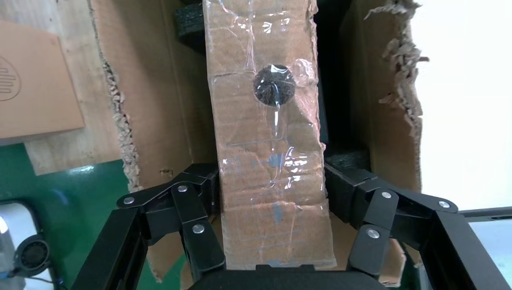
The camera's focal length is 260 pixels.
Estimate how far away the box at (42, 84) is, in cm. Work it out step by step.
True span ≈ 40.0 cm
Opposite edges: (42, 31), (42, 136)
Apparent span = 136 - 31 = 105 px
Distance from the camera = focal length * true span / apparent span = 260 * 40.0 / 105 = 99.0 cm
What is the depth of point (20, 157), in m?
1.391
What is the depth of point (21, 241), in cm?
145.2
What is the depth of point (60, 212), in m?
1.446
